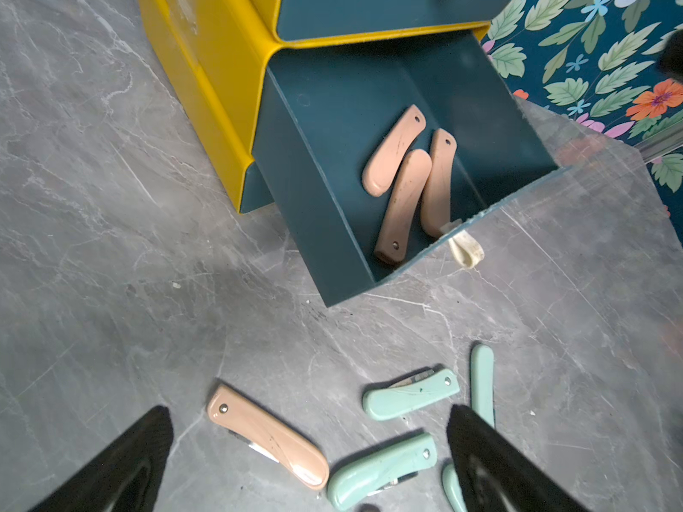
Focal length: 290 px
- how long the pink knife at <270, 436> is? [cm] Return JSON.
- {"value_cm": 10.3}
